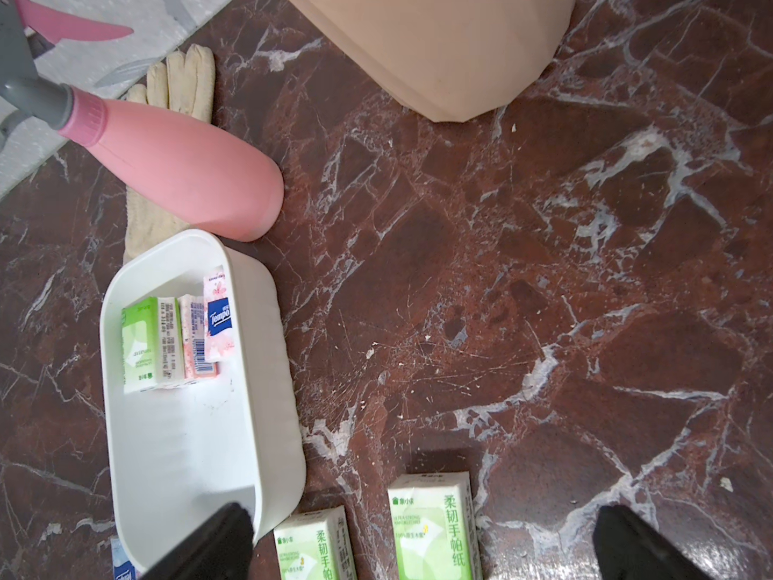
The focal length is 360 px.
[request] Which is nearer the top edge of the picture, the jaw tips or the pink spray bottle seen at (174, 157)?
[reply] the pink spray bottle seen at (174, 157)
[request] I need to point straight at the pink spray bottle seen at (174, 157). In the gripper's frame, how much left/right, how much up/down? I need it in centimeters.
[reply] left 18.6 cm and up 6.3 cm
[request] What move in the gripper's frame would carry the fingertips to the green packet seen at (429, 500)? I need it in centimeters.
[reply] right 0.3 cm, down 12.7 cm and forward 10.2 cm
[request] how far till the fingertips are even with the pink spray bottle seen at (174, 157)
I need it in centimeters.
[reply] 22.3 cm
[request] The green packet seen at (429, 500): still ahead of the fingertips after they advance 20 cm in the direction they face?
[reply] no
